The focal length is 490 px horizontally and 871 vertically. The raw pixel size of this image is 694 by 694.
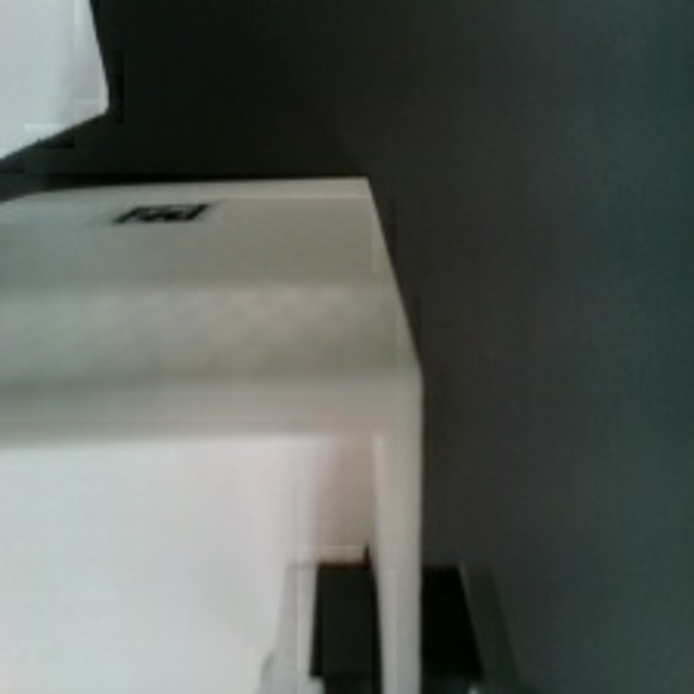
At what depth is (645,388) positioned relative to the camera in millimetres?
193

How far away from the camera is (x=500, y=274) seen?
184 mm

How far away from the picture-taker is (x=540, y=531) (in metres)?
0.20

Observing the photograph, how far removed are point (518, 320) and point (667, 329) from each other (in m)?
0.06

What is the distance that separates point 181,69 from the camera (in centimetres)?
17.2

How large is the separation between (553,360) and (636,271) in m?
0.04

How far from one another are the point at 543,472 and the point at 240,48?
0.15 meters

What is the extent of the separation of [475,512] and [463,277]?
0.06m

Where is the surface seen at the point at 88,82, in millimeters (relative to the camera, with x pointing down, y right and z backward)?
(-51, -92, -171)

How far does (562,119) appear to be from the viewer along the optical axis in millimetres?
176

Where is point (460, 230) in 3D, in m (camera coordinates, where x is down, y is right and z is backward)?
(-0.023, 0.040, -0.181)

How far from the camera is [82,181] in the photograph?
17.6 centimetres

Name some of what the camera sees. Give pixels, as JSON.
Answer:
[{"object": "housing", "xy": [187, 311]}]

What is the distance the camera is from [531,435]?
19.4 centimetres

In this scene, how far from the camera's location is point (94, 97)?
17.2 centimetres
